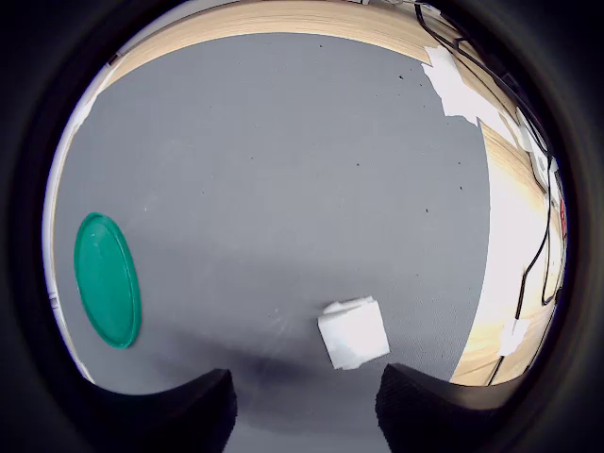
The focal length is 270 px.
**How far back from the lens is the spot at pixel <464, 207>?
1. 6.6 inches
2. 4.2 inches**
2

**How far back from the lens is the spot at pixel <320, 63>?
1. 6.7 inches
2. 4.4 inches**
2

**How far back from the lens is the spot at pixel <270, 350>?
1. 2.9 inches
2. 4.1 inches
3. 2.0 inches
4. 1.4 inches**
2

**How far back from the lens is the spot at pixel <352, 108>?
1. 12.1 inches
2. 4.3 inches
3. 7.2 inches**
2

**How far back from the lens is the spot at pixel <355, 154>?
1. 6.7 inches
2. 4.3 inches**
2

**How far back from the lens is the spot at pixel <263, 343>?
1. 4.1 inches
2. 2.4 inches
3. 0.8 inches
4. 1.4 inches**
1

